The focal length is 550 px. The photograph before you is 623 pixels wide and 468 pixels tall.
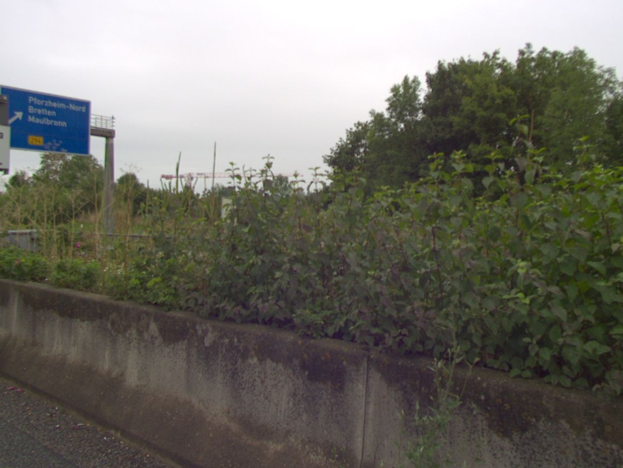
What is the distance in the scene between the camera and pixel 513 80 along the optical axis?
3184 cm

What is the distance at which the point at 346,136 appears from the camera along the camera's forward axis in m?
43.2

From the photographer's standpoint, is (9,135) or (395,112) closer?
(9,135)

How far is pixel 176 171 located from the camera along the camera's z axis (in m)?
4.74

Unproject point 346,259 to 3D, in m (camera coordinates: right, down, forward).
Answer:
(0.22, 0.16, 3.52)

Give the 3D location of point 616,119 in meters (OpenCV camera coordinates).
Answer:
(14.51, -5.31, 26.14)

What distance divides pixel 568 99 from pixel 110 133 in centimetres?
3374

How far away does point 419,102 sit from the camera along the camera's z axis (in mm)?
35680

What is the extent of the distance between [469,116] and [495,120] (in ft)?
6.48

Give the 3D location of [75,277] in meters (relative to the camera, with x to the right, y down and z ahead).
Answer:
(-2.25, 0.40, 5.18)

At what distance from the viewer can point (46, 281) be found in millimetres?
5842

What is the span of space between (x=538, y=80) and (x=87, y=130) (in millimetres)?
32479

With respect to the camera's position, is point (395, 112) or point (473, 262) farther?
point (395, 112)

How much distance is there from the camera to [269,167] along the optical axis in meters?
3.71

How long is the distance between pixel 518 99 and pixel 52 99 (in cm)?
3259

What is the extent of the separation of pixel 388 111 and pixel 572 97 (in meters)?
12.1

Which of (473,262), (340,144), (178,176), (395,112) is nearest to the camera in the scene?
(473,262)

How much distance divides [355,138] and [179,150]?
37980mm

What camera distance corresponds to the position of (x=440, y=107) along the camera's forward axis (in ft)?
112

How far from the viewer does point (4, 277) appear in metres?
5.60

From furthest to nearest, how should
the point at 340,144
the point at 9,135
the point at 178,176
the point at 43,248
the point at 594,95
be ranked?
the point at 340,144, the point at 594,95, the point at 9,135, the point at 43,248, the point at 178,176

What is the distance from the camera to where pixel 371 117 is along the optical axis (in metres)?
37.5

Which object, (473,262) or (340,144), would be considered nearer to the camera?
(473,262)
